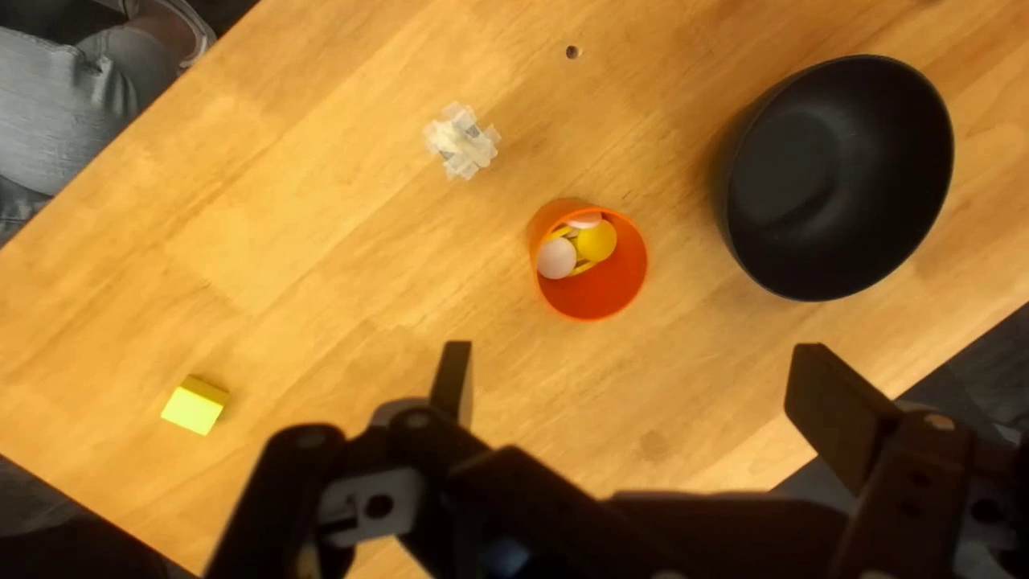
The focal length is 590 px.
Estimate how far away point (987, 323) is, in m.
0.54
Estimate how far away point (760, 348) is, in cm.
51.9
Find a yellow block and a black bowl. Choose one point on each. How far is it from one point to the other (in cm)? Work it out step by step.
Yellow block: pixel (194, 404), depth ≈ 43.8 cm
Black bowl: pixel (840, 177), depth ≈ 46.3 cm
Gap in the image plane ≈ 52.2 cm
Depth gap = 46.3 − 43.8 = 2.5 cm
Distance = √(gap in the image plane² + depth gap²) = √(52.2² + 2.5²) = 52.3 cm
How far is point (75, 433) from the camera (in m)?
0.46
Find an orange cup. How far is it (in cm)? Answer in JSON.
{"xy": [599, 290], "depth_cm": 41.2}
